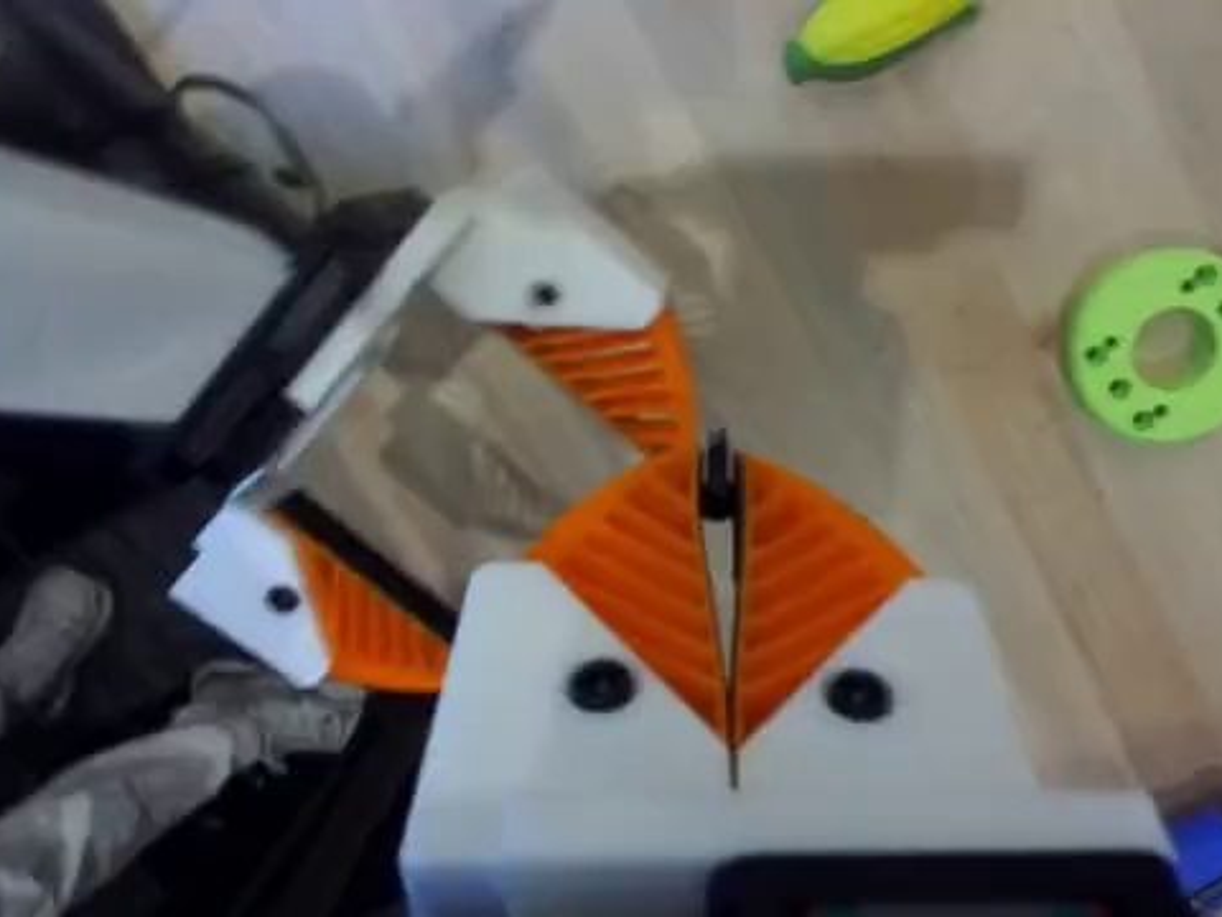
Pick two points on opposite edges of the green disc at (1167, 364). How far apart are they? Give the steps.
True size ≈ 8.7 cm
Opposite edges: (1167, 248), (1167, 441)
Size in pixels = 441 − 248 = 193 px
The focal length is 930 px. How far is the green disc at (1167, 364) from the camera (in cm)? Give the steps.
Distance = focal length × true size / size in pixels = 930 × 8.7 / 193 = 41.9 cm
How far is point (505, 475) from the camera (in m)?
0.457
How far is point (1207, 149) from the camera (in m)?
0.410
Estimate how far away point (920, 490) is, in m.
0.455
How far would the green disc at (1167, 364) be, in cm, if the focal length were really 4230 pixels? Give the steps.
Distance = focal length × true size / size in pixels = 4230 × 8.7 / 193 = 190.7 cm
